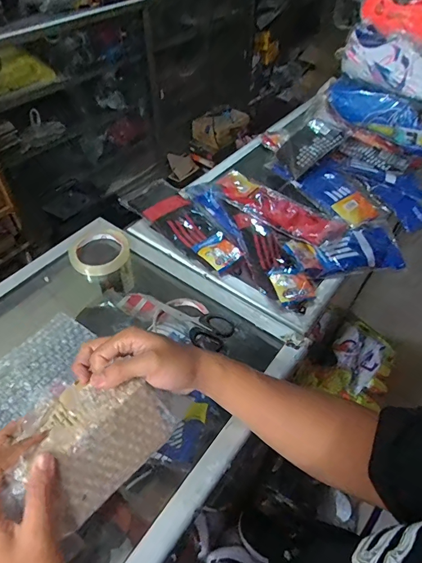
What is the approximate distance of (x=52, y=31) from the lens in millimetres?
1631

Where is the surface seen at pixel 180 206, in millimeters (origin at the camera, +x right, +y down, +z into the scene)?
(-58, -146, 753)

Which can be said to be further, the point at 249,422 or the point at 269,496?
the point at 269,496

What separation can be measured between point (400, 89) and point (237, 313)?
0.607 metres

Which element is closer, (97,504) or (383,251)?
(97,504)

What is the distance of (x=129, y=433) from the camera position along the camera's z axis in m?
0.389

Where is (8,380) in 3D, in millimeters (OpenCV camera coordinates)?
(-259, 127, 496)

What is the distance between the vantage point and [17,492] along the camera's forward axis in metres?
0.334

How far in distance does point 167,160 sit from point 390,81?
1.788 metres

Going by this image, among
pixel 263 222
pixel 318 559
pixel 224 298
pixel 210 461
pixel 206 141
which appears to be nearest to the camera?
pixel 210 461

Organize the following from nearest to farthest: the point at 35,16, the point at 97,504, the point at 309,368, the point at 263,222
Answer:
the point at 97,504 < the point at 263,222 < the point at 309,368 < the point at 35,16

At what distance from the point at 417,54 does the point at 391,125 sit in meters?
0.137

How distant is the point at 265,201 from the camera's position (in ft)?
2.441

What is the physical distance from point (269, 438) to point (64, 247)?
462 millimetres

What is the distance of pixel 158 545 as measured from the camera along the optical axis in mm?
399

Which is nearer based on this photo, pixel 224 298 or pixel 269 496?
pixel 224 298

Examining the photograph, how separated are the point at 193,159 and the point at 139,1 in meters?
0.885

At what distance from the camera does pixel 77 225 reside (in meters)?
1.854

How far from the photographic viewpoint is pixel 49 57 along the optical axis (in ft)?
5.545

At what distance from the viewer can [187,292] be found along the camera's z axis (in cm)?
64.1

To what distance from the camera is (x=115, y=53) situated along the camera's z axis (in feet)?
6.234

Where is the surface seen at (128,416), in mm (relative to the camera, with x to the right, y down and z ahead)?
(-82, 135, 387)

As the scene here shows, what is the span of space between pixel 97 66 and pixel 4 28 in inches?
16.75
